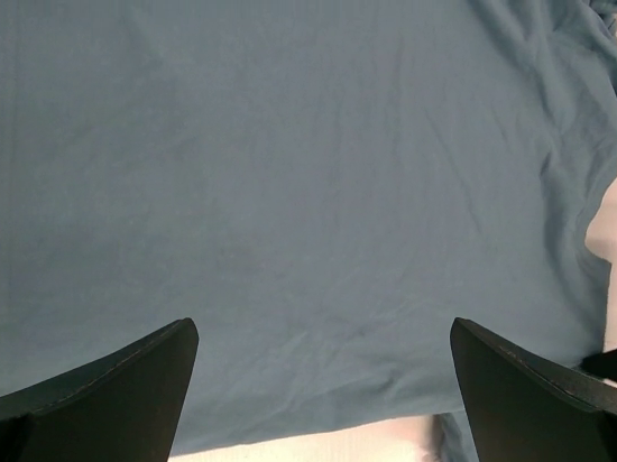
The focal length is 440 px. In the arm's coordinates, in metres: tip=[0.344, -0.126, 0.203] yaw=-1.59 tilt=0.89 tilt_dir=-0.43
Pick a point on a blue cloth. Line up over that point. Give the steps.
Blue cloth: pixel (322, 179)
Going straight down, the gripper lands at: (209, 276)
Error right in the image ≈ 0.091 m
Error up in the image ≈ 0.074 m
Image right, in the arm's axes = (cos(yaw), sin(yaw)) = (cos(-1.59), sin(-1.59)) = (-0.019, -1.000)
Image up, in the arm's axes = (-sin(yaw), cos(yaw)) = (1.000, -0.019)
Move = error right · image right + error up · image up = 0.091 · (-0.019, -1.000) + 0.074 · (1.000, -0.019) = (0.072, -0.092) m
Target = tip + move = (0.344, -0.126) + (0.072, -0.092) = (0.416, -0.218) m
Length of the move = √(0.072² + (-0.092)²) = 0.117 m
Lined up before the move (within 0.02 m)? 0.117 ≥ 0.02, so no
